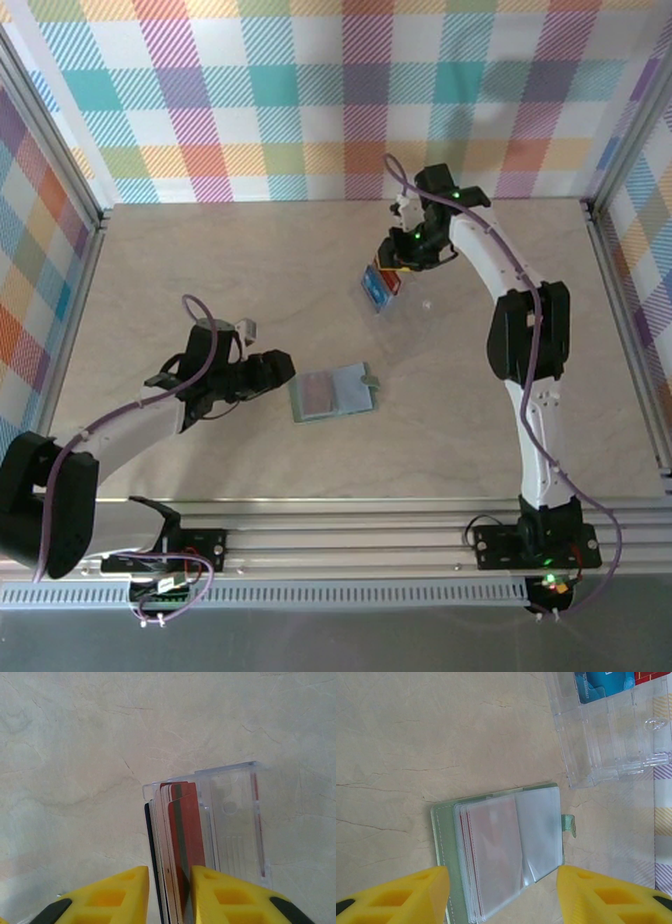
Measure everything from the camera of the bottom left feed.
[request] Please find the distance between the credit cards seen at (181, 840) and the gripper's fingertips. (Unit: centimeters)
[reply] Looks like 1.8 centimeters.
